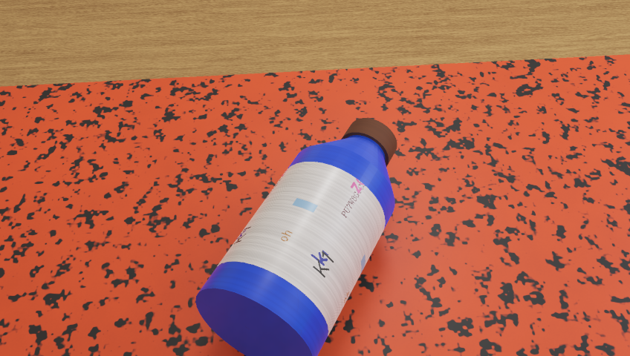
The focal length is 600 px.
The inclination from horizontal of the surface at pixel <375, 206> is 58 degrees.
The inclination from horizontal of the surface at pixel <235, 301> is 90 degrees.
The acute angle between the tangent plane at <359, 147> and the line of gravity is 56 degrees.
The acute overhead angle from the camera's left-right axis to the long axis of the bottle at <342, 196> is 64 degrees.
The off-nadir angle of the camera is 42 degrees.
